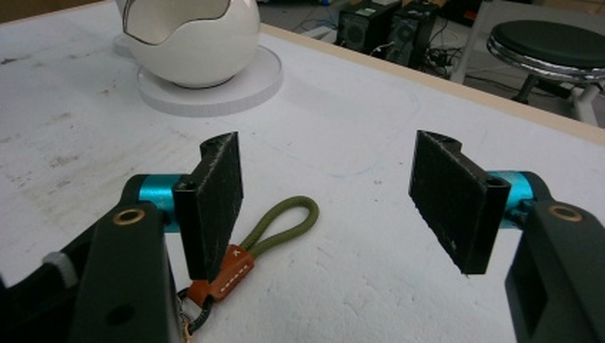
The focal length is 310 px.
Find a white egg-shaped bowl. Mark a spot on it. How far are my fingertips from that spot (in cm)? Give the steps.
Where the fingertips would meet: at (326, 189), depth ≈ 11.2 cm
White egg-shaped bowl: at (207, 52), depth ≈ 28.4 cm
Forward = object depth - fingertip depth = 28.4 - 11.2 = 17.2 cm
Right of the fingertips ≈ -9.6 cm
Down from the fingertips ≈ -11.6 cm
Distance = √(forward² + right² + down²) = √(17.2² + (-9.6)² + (-11.6)²) = 22.9 cm
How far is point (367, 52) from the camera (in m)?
1.568
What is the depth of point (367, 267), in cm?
19.7
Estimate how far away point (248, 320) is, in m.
0.172
